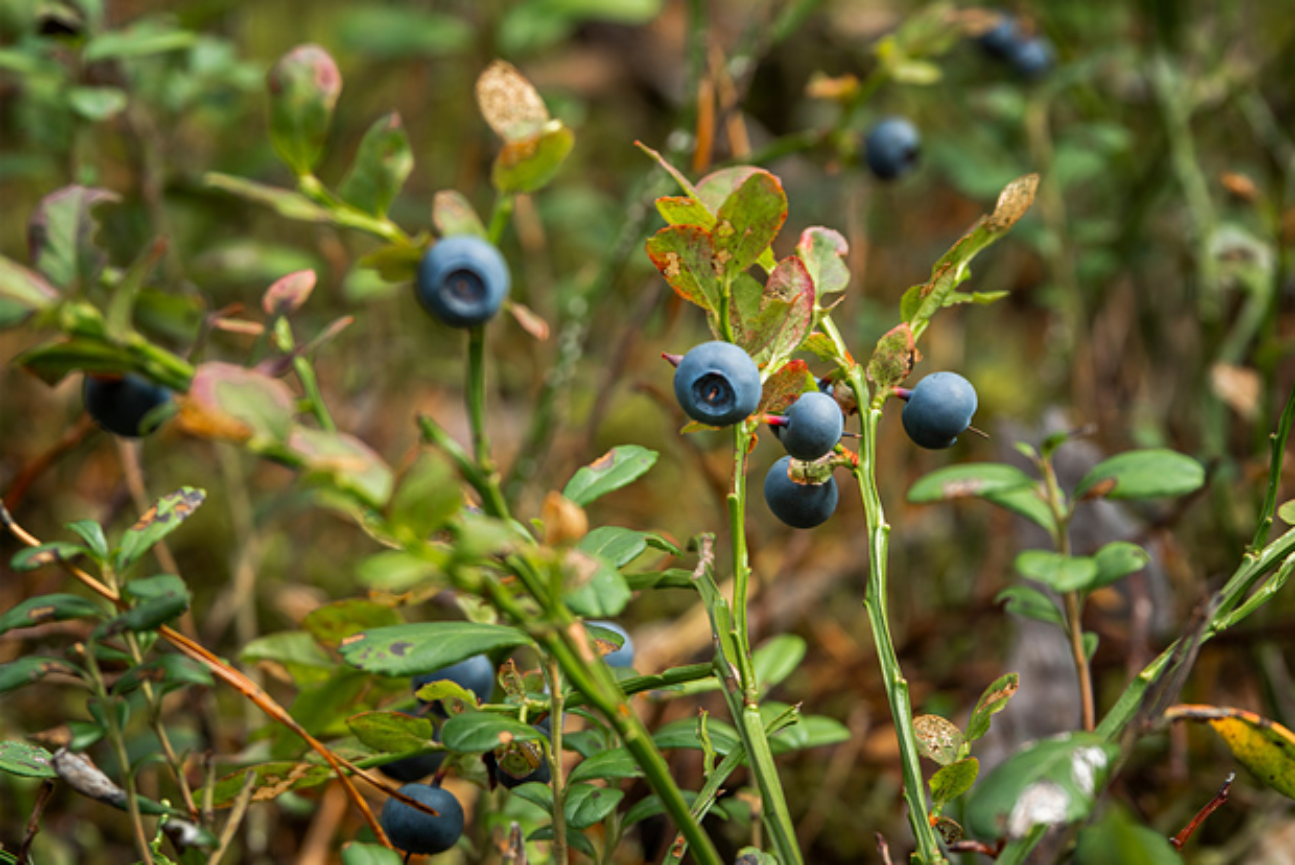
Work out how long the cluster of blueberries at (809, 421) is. 2.5 cm.
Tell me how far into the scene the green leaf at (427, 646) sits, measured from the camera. 14.6 cm.
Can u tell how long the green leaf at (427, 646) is 1.6 cm.
